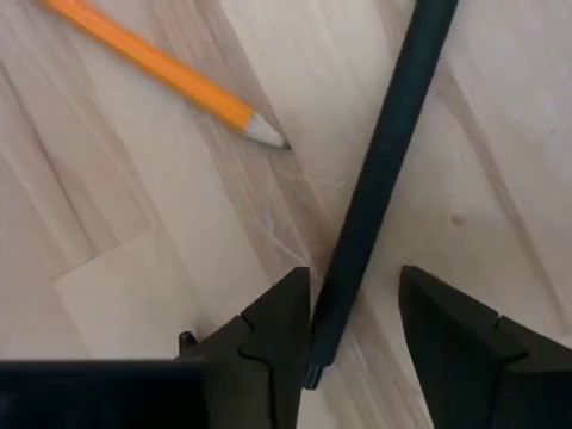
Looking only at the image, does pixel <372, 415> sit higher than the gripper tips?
No.
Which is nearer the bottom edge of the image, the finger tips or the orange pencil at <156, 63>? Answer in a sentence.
The finger tips are nearer the bottom of the image than the orange pencil at <156, 63>.
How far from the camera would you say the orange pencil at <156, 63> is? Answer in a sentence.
I'd estimate 96 mm.
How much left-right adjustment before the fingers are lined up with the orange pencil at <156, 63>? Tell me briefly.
Looks like 51 mm left.
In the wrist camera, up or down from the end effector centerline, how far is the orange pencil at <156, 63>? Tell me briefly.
Around 58 mm up, I think.
